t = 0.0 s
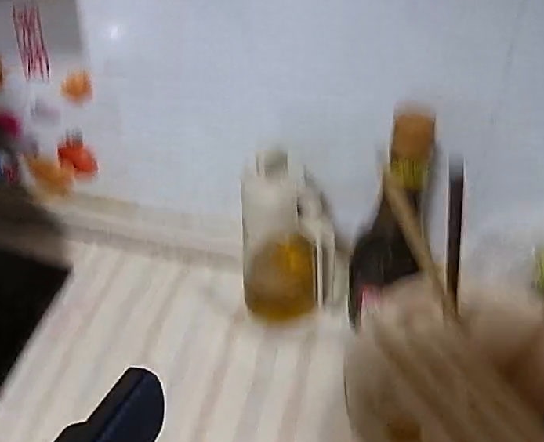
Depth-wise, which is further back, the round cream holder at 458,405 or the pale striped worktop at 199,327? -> The farther one is the pale striped worktop.
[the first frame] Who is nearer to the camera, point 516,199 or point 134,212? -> Pretty sure it's point 516,199.
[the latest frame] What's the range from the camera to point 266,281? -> I'd estimate 0.455 m.
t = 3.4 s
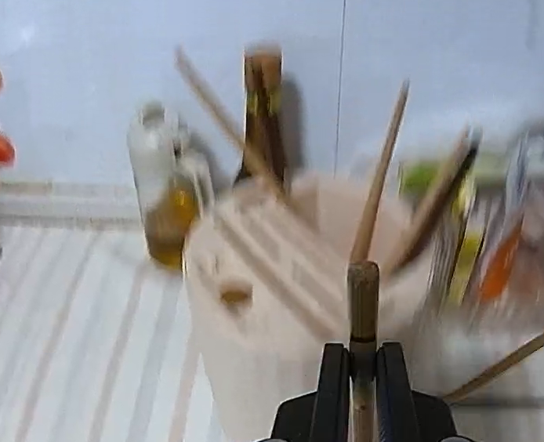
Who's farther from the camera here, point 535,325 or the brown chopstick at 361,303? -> Point 535,325, it's more distant.
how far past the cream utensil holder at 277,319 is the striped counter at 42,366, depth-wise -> 0.204 m behind.
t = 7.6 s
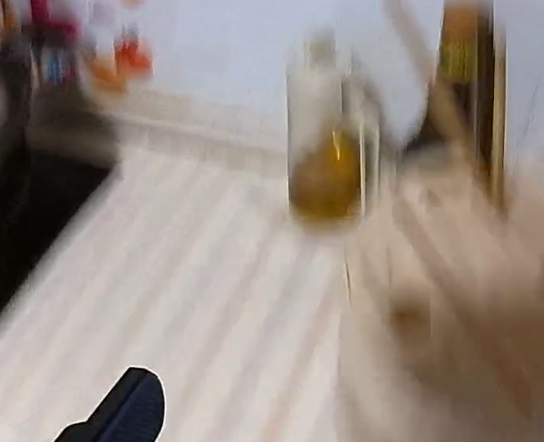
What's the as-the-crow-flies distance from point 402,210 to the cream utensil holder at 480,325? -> roughly 0.068 m
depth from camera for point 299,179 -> Estimated at 0.444 m.
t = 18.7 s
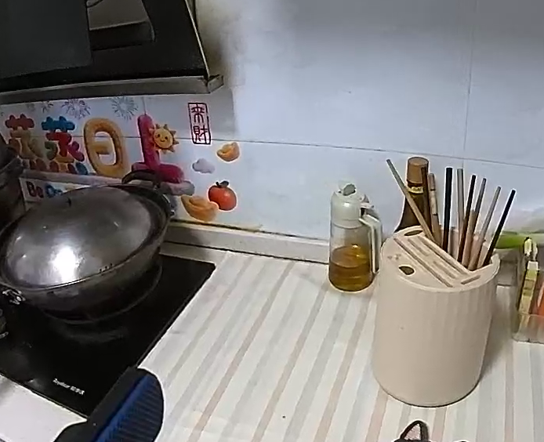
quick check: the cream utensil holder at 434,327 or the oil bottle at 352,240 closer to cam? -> Closer: the cream utensil holder
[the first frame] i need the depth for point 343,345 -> It's 0.469 m away.
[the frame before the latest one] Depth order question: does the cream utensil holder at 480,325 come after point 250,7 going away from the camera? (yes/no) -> No
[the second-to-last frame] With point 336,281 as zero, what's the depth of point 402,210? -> Approximately -0.217 m.
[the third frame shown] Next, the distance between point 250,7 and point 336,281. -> Roughly 0.270 m.
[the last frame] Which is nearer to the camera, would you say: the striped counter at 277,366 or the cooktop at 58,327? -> the striped counter
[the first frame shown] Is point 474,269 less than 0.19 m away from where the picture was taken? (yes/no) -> No
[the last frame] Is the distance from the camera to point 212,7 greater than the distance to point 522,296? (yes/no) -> Yes
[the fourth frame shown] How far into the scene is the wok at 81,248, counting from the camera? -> Roughly 0.741 m.
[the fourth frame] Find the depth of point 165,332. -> Close to 0.768 m.
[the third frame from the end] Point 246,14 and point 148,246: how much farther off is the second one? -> 0.123 m farther.
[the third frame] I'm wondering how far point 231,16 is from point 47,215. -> Roughly 0.311 m.
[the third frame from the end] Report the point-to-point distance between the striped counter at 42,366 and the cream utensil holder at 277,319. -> It comes to 0.335 m.
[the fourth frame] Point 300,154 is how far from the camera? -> I'd estimate 0.817 m.
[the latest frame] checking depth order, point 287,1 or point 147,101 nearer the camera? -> Point 287,1 is closer.
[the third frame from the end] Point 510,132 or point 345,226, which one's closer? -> Should be point 345,226.
